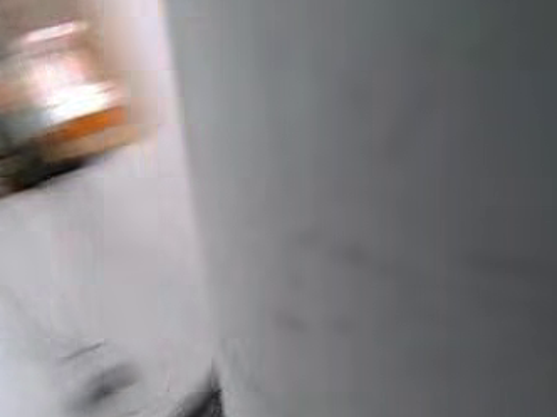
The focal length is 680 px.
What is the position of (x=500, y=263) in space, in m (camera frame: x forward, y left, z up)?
(0.042, -0.014, -0.003)

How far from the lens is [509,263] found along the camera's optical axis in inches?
1.63

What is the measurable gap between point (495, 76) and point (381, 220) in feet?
0.038

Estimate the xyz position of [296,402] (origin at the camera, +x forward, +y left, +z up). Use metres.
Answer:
(0.053, -0.001, -0.015)

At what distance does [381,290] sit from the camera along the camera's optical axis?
45 millimetres

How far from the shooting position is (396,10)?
4.0 centimetres

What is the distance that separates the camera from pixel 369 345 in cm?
4.7

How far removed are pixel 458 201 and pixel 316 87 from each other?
1.2cm

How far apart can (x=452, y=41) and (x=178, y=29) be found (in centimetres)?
2.4

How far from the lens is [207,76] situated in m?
0.051

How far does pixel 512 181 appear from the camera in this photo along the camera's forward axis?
4.0cm

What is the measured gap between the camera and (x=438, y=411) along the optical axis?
0.152 feet

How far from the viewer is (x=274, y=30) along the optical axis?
0.146 feet

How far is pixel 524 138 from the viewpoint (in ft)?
0.128

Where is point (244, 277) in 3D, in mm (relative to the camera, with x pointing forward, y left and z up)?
(54, 3, -5)
